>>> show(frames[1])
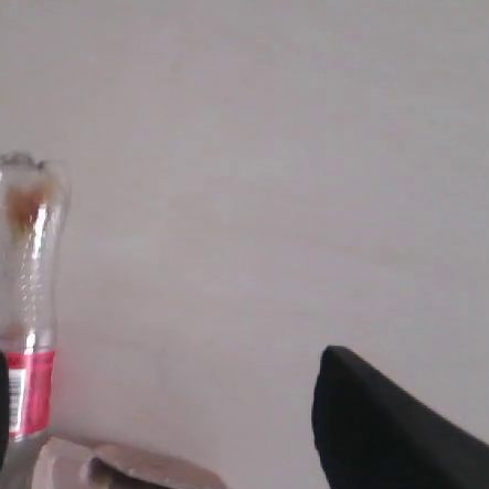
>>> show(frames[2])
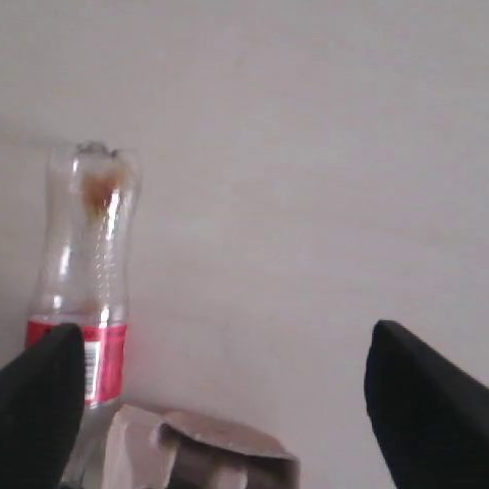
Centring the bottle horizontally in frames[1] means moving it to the right.
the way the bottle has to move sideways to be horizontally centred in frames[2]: right.
